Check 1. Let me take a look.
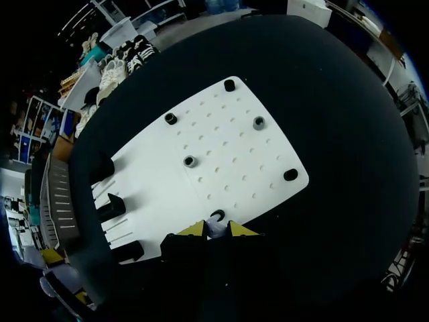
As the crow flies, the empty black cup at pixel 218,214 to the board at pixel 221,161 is 0.053 m.
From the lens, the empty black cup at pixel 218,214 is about 0.130 m away.
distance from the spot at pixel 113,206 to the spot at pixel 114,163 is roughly 0.079 m
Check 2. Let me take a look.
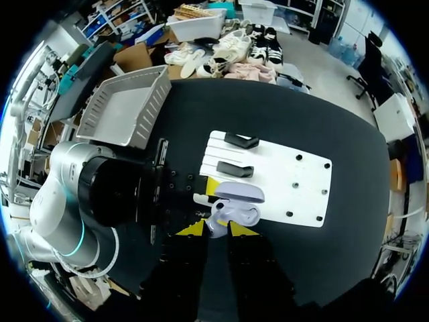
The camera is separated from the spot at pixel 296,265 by 0.233 m.
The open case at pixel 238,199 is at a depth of 0.135 m.
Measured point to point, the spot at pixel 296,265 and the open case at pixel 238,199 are 0.274 m apart.
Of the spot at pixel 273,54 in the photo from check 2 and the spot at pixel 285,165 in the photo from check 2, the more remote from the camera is the spot at pixel 273,54 in the photo from check 2.
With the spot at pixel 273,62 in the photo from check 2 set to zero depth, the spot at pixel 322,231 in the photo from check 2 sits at -0.325 m.
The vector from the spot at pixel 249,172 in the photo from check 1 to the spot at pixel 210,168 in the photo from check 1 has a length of 0.040 m.
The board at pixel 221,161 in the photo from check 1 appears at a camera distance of 0.143 m.
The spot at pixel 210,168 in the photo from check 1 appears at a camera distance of 0.145 m.
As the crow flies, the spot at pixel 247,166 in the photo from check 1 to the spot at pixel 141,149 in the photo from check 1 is 0.134 m.
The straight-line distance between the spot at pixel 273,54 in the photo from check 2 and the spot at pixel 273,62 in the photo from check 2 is 0.068 m.
